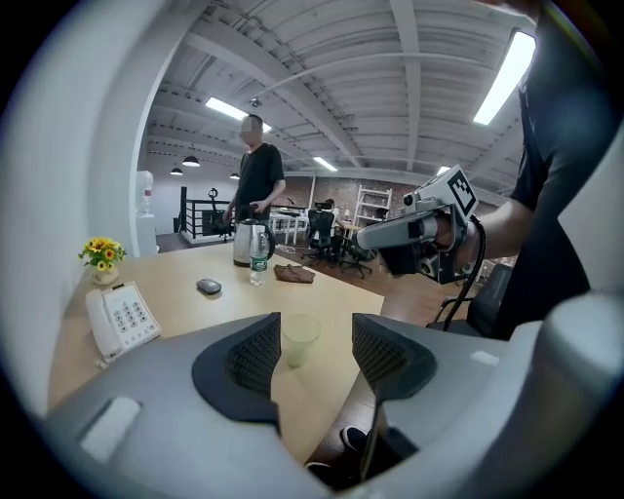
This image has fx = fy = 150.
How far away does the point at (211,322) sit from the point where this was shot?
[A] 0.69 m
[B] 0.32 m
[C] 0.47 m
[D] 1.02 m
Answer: [B]
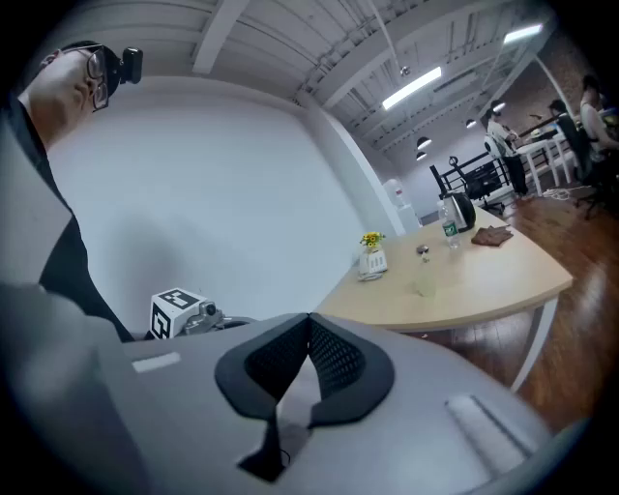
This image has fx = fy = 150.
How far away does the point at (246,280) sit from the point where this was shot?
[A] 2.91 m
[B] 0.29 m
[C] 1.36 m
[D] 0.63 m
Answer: [D]
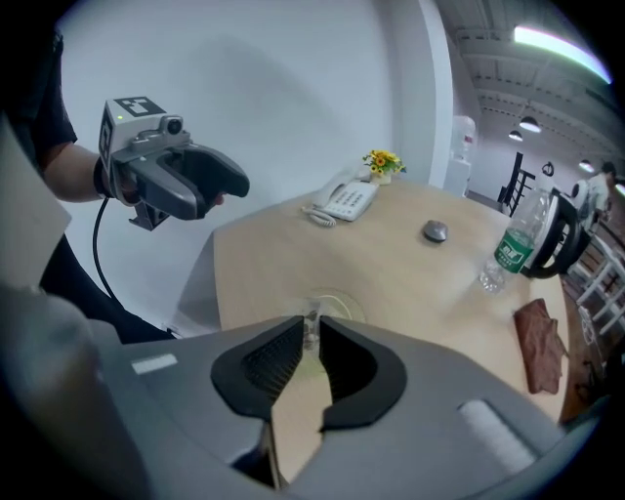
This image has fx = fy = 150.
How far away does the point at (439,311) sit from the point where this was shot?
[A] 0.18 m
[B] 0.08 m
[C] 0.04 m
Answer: [A]
